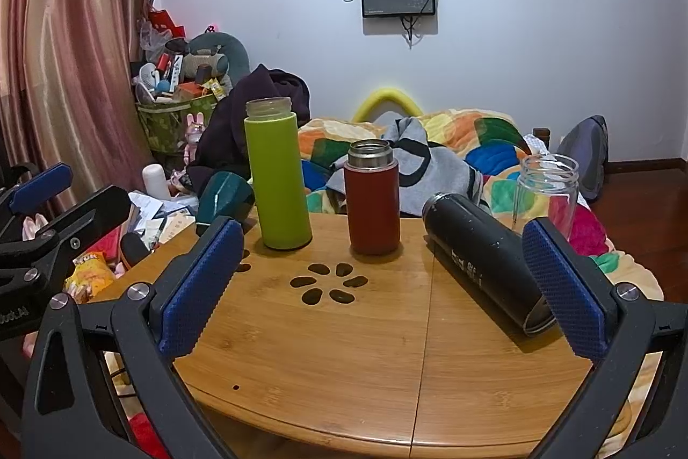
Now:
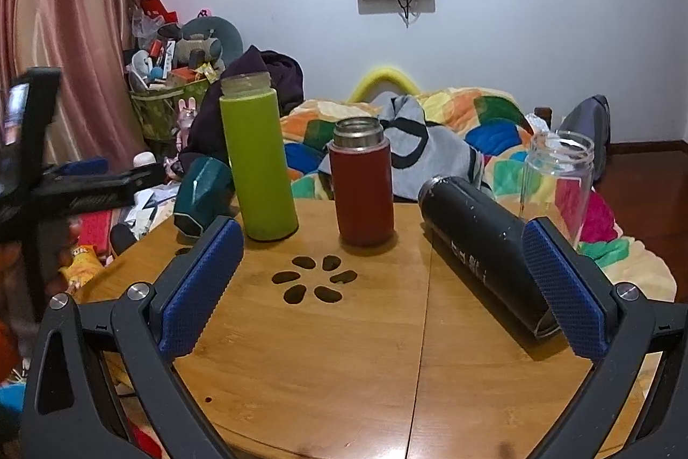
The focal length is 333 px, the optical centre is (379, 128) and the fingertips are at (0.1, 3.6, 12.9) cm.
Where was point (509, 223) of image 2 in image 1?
[503, 235]
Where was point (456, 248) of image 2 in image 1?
[455, 256]
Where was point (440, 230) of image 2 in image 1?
[441, 241]
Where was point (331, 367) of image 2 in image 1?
[344, 357]
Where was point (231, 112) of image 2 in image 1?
[255, 133]
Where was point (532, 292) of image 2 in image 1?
[524, 292]
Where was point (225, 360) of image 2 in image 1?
[248, 352]
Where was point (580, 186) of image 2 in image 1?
[569, 204]
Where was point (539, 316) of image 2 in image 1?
[527, 312]
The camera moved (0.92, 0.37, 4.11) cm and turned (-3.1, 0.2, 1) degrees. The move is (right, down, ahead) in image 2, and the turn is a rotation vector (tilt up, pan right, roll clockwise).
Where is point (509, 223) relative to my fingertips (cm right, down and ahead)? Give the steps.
In image 1: (503, 235)
Lens distortion: too large to triangulate
Depth by eye: about 25.1 cm
Right of the camera: about 10.7 cm
Down from the camera: about 7.8 cm
From the fingertips = (right, down, depth) - fingertips = (10.7, 7.8, 25.1) - (0.1, 3.6, 12.9) = (10.6, 4.2, 12.2) cm
Is that point where the fingertips would close? no
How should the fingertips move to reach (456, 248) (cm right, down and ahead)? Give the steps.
In image 1: (455, 256)
Lens distortion: too large to triangulate
Depth by eye: about 28.1 cm
Right of the camera: about 6.9 cm
Down from the camera: about 10.8 cm
From the fingertips = (right, down, depth) - fingertips = (6.9, 10.8, 28.1) - (0.1, 3.6, 12.9) = (6.8, 7.2, 15.2) cm
Is that point where the fingertips would close? no
